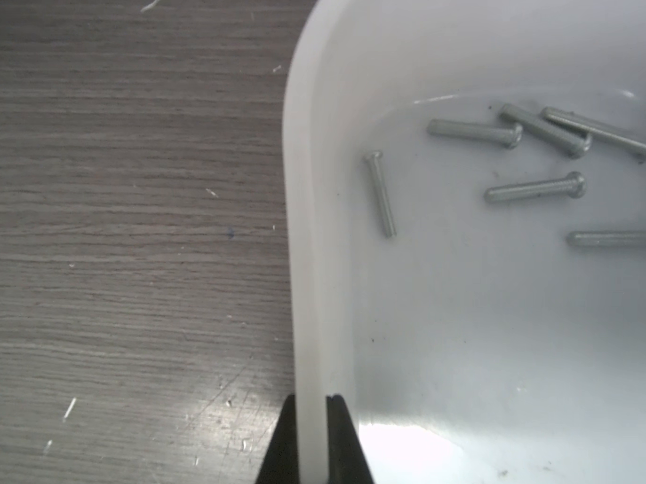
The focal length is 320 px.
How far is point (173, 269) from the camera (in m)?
0.14
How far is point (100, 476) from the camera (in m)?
0.13
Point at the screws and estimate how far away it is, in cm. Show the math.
Location: (535, 188)
Opposite edges: (485, 190), (585, 184)
Size in pixels = √((585 - 485)² + (190 - 184)²) = 100 px
Actual size ≈ 3.8 cm
Distance = focal length × actual size / size in pixels = 320 × 3.8 / 100 = 12.2 cm
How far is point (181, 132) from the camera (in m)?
0.14
